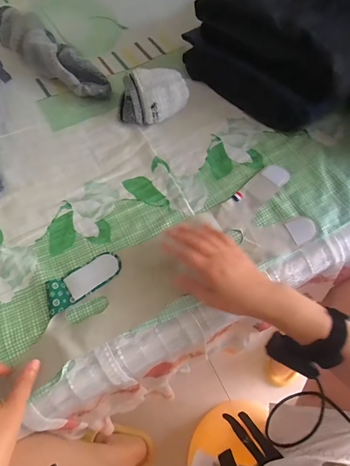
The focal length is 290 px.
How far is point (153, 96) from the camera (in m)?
0.505
